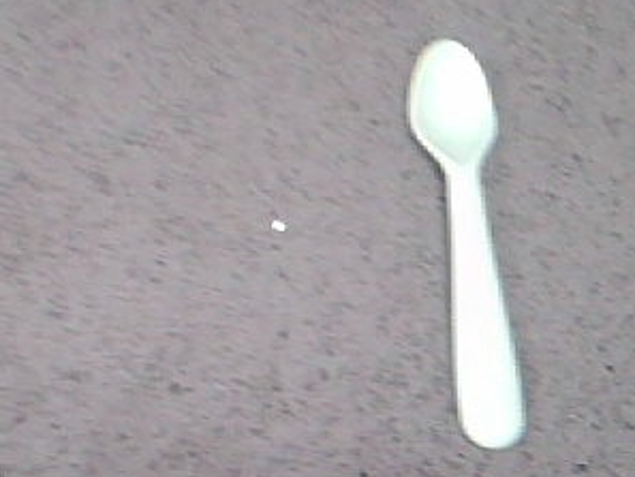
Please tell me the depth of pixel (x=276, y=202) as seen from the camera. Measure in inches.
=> 15.0 in
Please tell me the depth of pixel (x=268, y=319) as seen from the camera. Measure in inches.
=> 14.2 in
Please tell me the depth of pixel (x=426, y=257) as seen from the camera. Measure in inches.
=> 14.8 in
